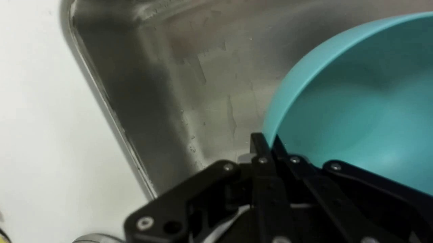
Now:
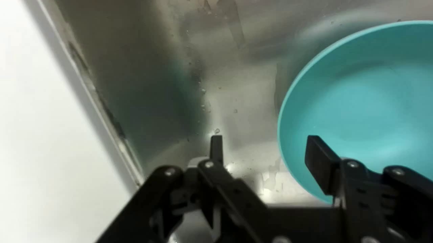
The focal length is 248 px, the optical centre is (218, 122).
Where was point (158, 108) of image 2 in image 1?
[149, 123]
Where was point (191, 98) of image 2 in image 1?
[172, 116]
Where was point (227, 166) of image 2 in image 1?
[201, 163]
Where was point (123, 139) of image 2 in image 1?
[127, 144]
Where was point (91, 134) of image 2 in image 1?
[108, 141]
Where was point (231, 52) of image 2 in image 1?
[197, 86]
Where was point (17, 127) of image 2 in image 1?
[61, 138]
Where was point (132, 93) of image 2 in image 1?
[132, 115]
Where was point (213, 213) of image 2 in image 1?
on the gripper
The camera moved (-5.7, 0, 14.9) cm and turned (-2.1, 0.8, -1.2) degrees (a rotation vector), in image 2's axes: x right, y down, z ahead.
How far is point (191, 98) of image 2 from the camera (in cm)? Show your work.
Same point in image 1: (172, 116)
Lens distortion: small
With the camera's turn undone = (172, 116) rotated by (2.1, -0.8, 1.2) degrees = (169, 106)
Disparity in x = 169 − 191 = -22 px
Pixels from centre = 169 − 218 = -49 px
Depth = (focal length × move right − pixels from centre × move ahead) / disparity = (248 × (-5.7) − (-49) × 14.9) / (-22) = (-1413.6 − (-730.1)) / (-22) = -683.5 / (-22) = 31.1 cm
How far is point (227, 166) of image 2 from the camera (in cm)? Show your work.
Same point in image 1: (201, 163)
Lens distortion: small
With the camera's turn undone = (201, 163) rotated by (2.1, -0.8, 1.2) degrees = (197, 153)
Disparity in x = 197 − 227 = -30 px
Pixels from centre = 197 − 218 = -21 px
Depth = (focal length × move right − pixels from centre × move ahead) / disparity = (248 × (-5.7) − (-21) × 14.9) / (-30) = (-1413.6 − (-312.9)) / (-30) = -1100.7 / (-30) = 36.7 cm
